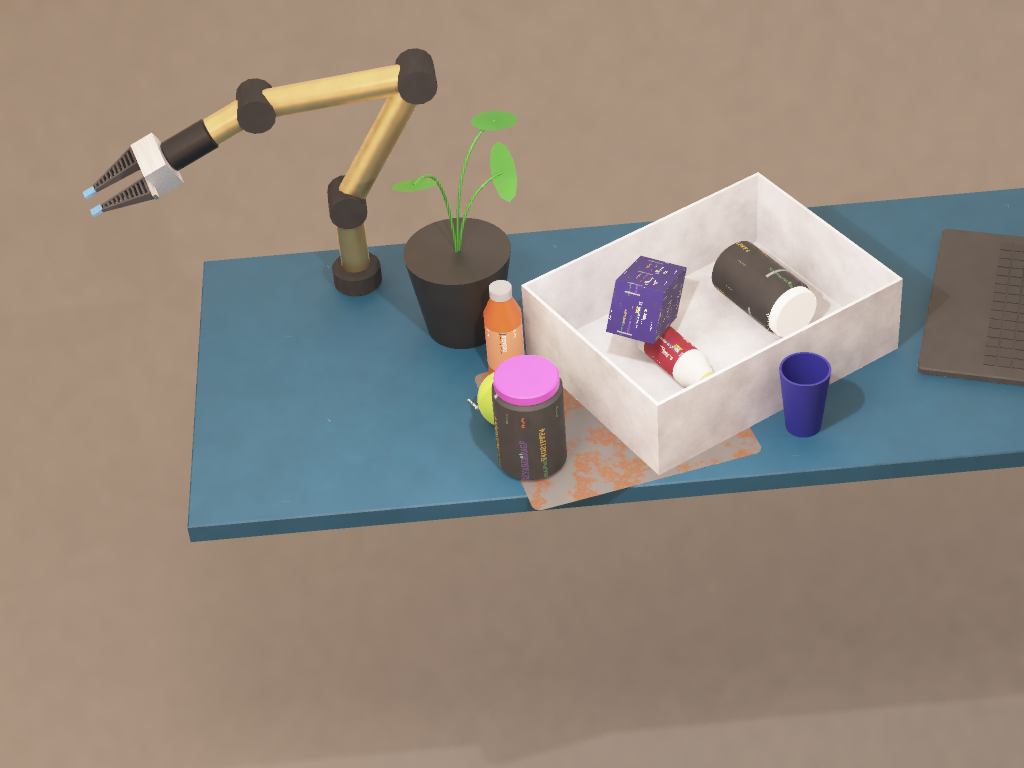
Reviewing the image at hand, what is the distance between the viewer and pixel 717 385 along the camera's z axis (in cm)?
278.3

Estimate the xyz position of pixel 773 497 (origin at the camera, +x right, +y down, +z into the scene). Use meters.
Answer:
(0.445, 0.193, 3.761)

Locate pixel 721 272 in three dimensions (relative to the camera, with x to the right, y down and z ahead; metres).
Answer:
(0.286, -0.152, 3.016)

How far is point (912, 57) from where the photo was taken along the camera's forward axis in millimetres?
4721

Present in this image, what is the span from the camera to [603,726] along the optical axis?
134.38 inches

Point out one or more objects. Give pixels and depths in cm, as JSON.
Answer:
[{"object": "bottle", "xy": [502, 325], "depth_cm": 290.3}]

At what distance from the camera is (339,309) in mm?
3102

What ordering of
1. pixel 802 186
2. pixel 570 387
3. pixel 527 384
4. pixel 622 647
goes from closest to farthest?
pixel 527 384 → pixel 570 387 → pixel 622 647 → pixel 802 186

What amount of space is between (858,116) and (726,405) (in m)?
1.902

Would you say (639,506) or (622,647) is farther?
(639,506)

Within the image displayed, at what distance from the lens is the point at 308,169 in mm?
4553

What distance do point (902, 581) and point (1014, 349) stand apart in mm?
761

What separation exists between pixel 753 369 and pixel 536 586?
943 millimetres

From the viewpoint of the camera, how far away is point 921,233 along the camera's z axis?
3149mm

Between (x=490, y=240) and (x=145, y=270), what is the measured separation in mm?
1516

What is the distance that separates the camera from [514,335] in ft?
9.582

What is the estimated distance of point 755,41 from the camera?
15.761ft

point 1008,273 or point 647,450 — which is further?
point 1008,273
